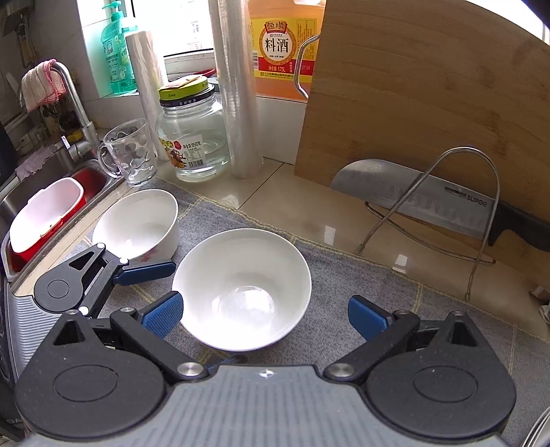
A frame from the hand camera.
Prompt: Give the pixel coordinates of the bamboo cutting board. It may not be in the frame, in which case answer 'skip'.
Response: (430,103)

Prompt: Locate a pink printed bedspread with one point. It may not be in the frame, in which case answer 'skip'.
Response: skip

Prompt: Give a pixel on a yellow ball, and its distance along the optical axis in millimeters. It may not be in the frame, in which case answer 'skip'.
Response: skip

